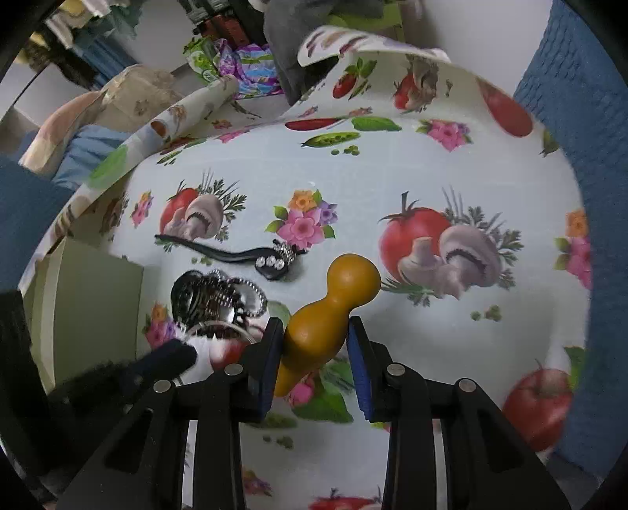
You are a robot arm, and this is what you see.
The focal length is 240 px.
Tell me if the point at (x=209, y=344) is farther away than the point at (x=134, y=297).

Nope.

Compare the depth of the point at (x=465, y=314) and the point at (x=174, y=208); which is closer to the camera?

The point at (x=465, y=314).

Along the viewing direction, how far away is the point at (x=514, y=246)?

13.8 cm.

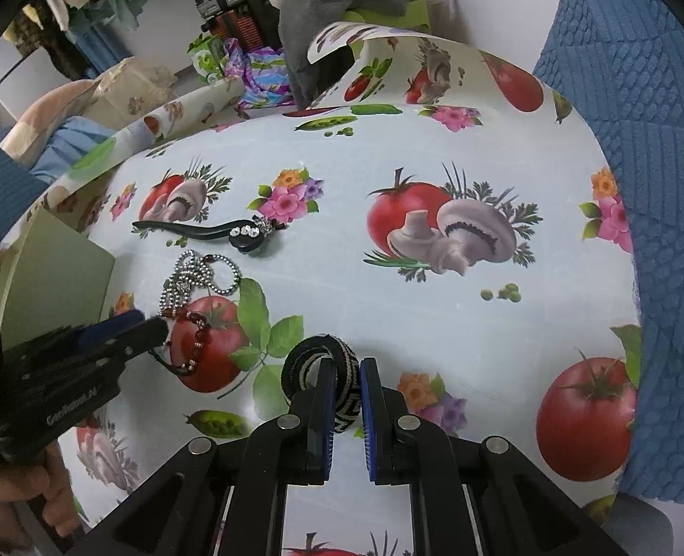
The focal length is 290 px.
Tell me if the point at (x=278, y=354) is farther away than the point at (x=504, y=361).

Yep.

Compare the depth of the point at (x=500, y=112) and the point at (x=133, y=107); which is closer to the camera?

The point at (x=500, y=112).

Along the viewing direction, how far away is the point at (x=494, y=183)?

17.9 cm.

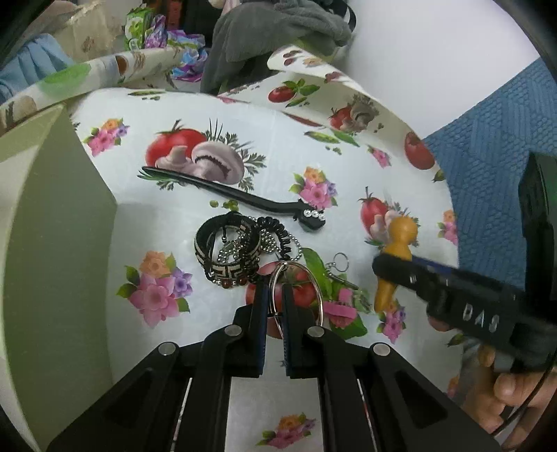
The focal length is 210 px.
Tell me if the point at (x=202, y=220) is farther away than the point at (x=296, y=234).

Nope.

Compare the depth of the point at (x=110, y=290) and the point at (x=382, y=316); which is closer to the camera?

The point at (x=110, y=290).

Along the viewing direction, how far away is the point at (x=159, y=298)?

13.5 cm.

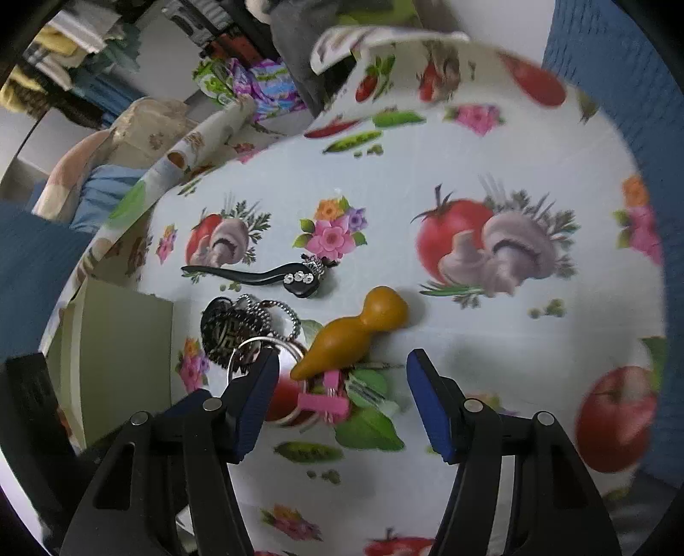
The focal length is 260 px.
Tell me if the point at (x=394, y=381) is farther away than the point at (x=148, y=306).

Nope.

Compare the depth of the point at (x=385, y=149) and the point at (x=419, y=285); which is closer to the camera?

The point at (x=419, y=285).

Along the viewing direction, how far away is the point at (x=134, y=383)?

18.2 cm.

